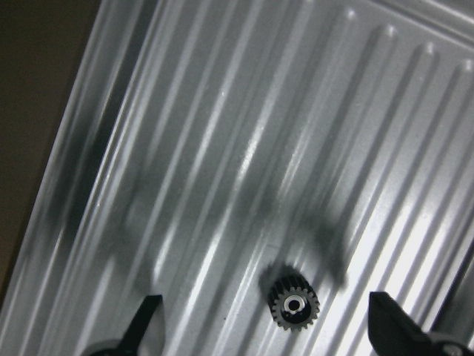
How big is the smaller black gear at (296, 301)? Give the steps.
True size ≈ 2.1 cm
Edges: (271, 310), (315, 295)
Size in the image = √((315 − 271)² + (310 − 295)²) = 46 px
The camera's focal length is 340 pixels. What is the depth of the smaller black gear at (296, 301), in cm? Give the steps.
Depth = focal length × true size ÷ size in the image = 340 × 2.1 ÷ 46 = 15.5 cm
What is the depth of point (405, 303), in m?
0.166
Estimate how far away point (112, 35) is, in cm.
14.4
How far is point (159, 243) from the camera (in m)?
0.157
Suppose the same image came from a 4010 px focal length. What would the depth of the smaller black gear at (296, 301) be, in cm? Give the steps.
Depth = focal length × true size ÷ size in the image = 4010 × 2.1 ÷ 46 = 183.1 cm
